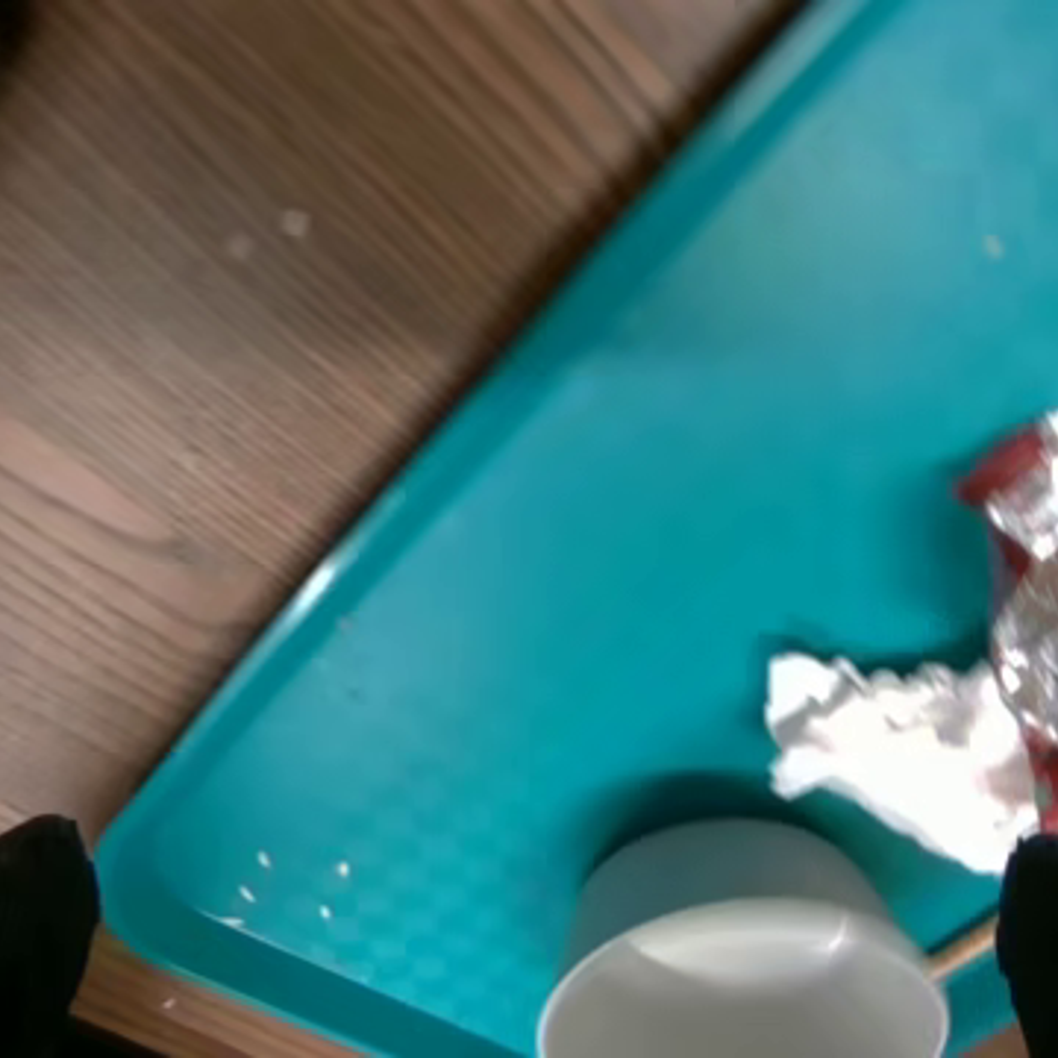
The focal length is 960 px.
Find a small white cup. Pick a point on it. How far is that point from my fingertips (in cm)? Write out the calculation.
Where the fingertips would meet: pixel (541, 868), depth ≈ 9.5 cm
Small white cup: pixel (745, 959), depth ≈ 31.4 cm
Ahead = object depth - fingertip depth = 31.4 - 9.5 = 21.9 cm
Right of the fingertips ≈ 6.5 cm
Down from the fingertips ≈ 10.8 cm
Straight-line distance = √(ahead² + right² + down²) = √(21.9² + 6.5² + 10.8²) = 25.3 cm
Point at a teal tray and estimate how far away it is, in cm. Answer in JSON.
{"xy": [1012, 207], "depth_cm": 20.9}
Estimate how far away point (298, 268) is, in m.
0.214
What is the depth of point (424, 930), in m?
0.328
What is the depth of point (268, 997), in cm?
32.6
